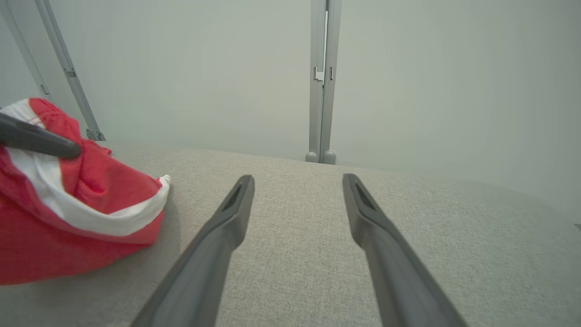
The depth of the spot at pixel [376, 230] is 7.6 centimeters.
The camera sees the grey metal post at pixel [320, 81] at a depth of 63.0 centimeters.
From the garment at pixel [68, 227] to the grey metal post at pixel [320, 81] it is 60.6 centimeters.
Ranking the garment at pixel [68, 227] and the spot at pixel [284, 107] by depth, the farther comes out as the spot at pixel [284, 107].
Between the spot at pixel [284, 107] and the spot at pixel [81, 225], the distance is 60.0 centimeters.
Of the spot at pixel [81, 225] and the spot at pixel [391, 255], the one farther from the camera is the spot at pixel [81, 225].
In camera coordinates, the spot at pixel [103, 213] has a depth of 14.7 centimeters.
